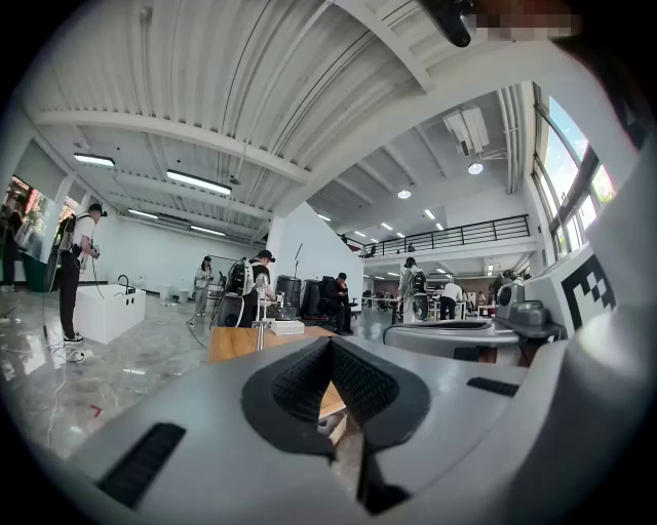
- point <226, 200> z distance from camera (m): 3.33
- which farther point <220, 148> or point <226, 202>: point <226, 202>
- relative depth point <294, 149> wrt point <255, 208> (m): -1.81
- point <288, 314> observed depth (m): 2.08
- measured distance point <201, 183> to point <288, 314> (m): 2.68
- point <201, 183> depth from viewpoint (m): 2.09
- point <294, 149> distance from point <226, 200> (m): 2.48
